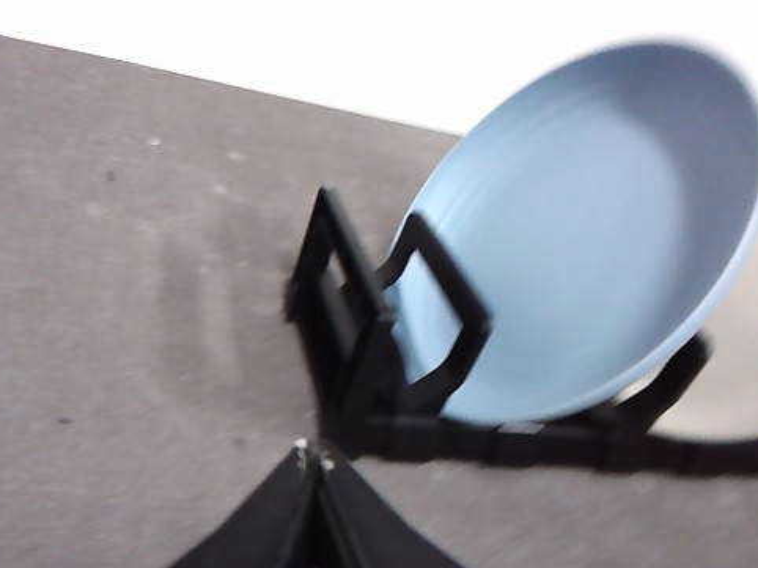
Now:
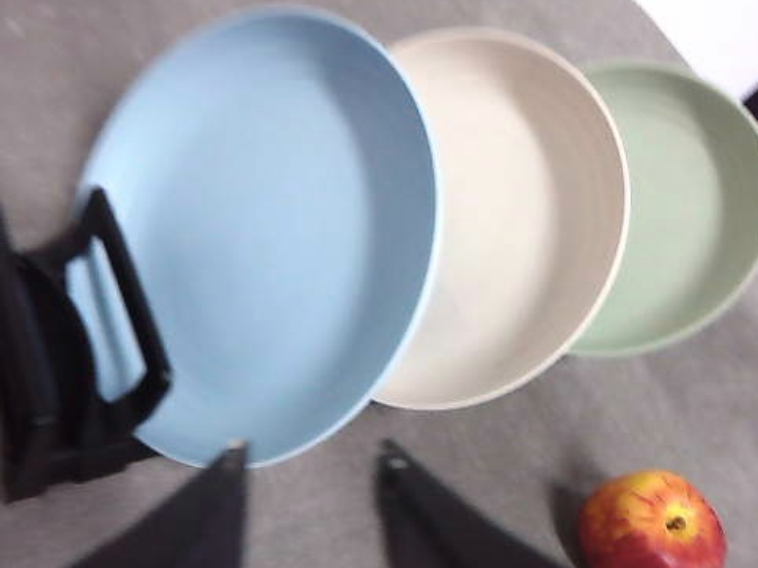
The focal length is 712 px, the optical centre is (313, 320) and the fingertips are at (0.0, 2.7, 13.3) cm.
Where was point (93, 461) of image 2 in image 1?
[403, 440]
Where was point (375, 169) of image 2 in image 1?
[690, 175]
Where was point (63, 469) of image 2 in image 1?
[376, 437]
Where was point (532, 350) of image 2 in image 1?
out of view
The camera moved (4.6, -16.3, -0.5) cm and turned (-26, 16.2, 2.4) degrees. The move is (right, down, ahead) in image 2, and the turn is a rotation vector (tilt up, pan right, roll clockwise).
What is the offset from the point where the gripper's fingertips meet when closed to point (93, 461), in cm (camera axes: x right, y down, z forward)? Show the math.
In image 1: (403, 440)
Lens distortion: small
Without the rotation = (403, 440) rotated by (26, -16.2, -2.4) degrees = (194, 108)
Disparity in y = 108 - 461 = -353 px
Pixels from centre = 108 - 320 = -212 px
Depth = (focal length × move down - pixels from centre × move ahead) / disparity = (712 × (-16.3) - (-212) × (-0.5)) / (-353) = (-11605.6 - 106) / (-353) = -11711.6 / (-353) = 33.2 cm
Right of the camera = (x - centre x) × depth / focal length = (93 - 313) × 33.2 / 712 = -10.3 cm
Down from the camera = (y - centre y) × depth / focal length = (461 - 320) × 33.2 / 712 = 6.6 cm
From the fingertips = (right, down, depth) - fingertips = (-10.3, 6.6, 33.2) - (0.0, 2.7, 13.3) = (-10.3, 3.9, 19.9) cm
Is that point where the fingertips would close? no
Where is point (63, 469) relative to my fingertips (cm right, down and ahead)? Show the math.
In image 1: (376, 437)
Lens distortion: small
Without the rotation = (376, 437) rotated by (26, -16.2, -2.4) degrees = (166, 105)
Disparity in y = 105 - 469 = -364 px
Pixels from centre = 105 - 320 = -215 px
Depth = (focal length × move down - pixels from centre × move ahead) / disparity = (712 × (-16.3) - (-215) × (-0.5)) / (-364) = (-11605.6 - 107.5) / (-364) = -11713.1 / (-364) = 32.2 cm
Right of the camera = (x - centre x) × depth / focal length = (63 - 313) × 32.2 / 712 = -11.3 cm
Down from the camera = (y - centre y) × depth / focal length = (469 - 320) × 32.2 / 712 = 6.7 cm
From the fingertips = (right, down, depth) - fingertips = (-11.3, 6.7, 32.2) - (0.0, 2.7, 13.3) = (-11.3, 4.0, 18.9) cm
Is that point where the fingertips would close? no
